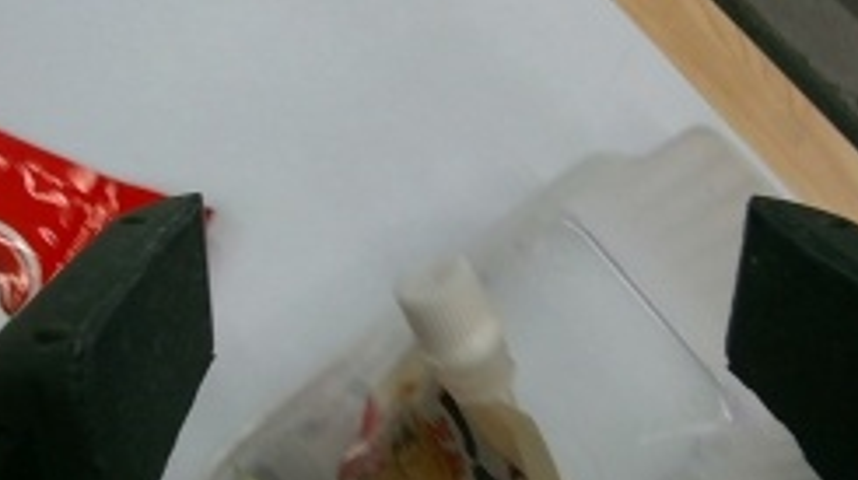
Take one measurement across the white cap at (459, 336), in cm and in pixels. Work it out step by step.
Real span ≈ 1.7 cm
Edge pixels: (424, 354), (496, 318)
Span in the image = √((496 − 424)² + (354 − 318)²) = 80 px
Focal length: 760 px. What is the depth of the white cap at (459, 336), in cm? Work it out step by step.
Distance = focal length × real span / span in the image = 760 × 1.7 / 80 = 16.1 cm
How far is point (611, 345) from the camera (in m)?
0.344
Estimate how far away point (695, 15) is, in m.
0.479
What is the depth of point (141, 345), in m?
0.077
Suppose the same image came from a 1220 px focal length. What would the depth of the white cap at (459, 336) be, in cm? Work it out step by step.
Distance = focal length × real span / span in the image = 1220 × 1.7 / 80 = 25.9 cm
